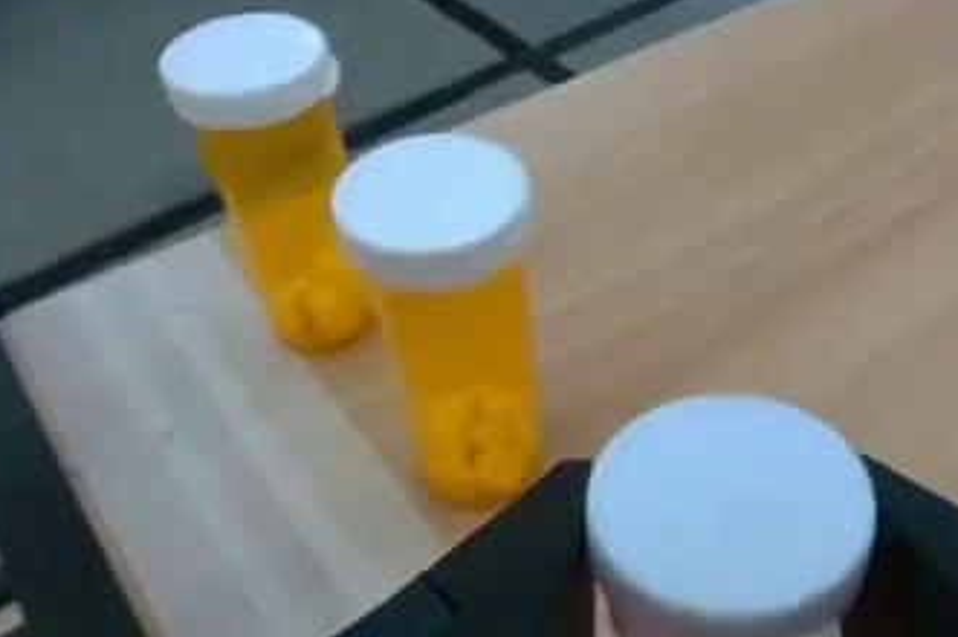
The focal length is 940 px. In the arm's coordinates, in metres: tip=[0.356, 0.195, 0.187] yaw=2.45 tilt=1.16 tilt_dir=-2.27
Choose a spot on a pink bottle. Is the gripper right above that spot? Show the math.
Pink bottle: at (730, 589)
Where the gripper would land: (709, 499)
Gap right in the image ≈ -0.001 m
Gap up in the image ≈ -0.021 m
Image right, in the arm's axes = (cos(yaw), sin(yaw)) = (cos(2.45), sin(2.45)) = (-0.770, 0.638)
Image up, in the arm's axes = (-sin(yaw), cos(yaw)) = (-0.638, -0.770)
Move = gap right × image right + gap up × image up = -0.001 × (-0.770, 0.638) + (-0.021) × (-0.638, -0.770) = (0.014, 0.016) m
Goal = tip + move = (0.356, 0.195) + (0.014, 0.016) = (0.370, 0.211) m
Distance to move = √(0.014² + 0.016²) = 0.021 m
Lined up (within 0.02 m)? 0.021 ≥ 0.02, so no
